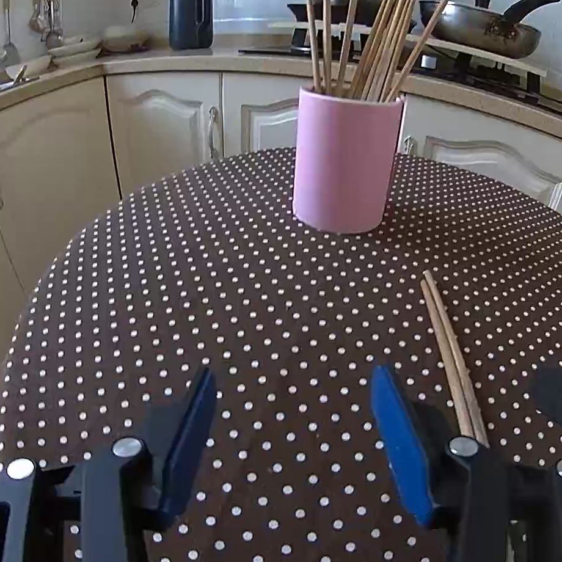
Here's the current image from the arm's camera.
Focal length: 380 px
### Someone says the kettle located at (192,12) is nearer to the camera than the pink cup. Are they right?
no

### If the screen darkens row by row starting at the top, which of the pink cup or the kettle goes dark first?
the kettle

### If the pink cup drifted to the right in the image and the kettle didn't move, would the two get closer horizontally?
no

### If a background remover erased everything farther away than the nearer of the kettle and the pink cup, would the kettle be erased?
yes

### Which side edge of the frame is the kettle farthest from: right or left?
right

